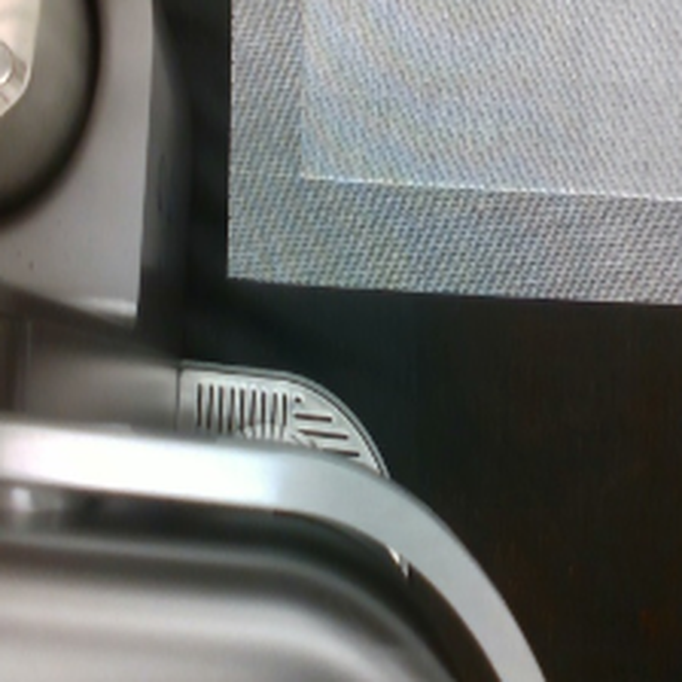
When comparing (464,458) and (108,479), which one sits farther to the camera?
(464,458)

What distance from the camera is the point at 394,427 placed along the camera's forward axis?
16.92 inches

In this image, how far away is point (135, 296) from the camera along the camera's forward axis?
0.946 feet

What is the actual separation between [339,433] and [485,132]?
14.9 cm

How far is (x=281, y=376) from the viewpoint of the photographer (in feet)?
1.33

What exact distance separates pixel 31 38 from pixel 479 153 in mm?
268

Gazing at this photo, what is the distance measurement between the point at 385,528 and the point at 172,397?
0.27m

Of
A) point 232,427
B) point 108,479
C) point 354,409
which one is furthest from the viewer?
point 354,409

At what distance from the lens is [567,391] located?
43.9 centimetres

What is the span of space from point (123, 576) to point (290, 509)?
1.17 inches

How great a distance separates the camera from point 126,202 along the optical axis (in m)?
0.29

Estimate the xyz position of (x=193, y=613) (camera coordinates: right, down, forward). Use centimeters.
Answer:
(-2.6, 2.9, 12.1)

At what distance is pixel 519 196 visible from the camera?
0.44m

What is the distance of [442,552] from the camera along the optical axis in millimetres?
138

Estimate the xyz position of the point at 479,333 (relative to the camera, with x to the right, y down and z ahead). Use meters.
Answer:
(0.075, -0.003, 0.437)

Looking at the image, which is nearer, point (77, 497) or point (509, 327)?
point (77, 497)

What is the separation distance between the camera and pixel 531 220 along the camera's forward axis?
1.452ft

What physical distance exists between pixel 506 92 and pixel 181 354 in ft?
0.70

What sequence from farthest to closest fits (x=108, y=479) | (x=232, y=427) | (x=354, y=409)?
(x=354, y=409) > (x=232, y=427) > (x=108, y=479)

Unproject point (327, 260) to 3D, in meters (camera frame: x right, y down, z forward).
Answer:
(-0.014, -0.031, 0.431)

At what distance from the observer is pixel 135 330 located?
288mm

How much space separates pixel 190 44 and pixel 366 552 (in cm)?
33.8
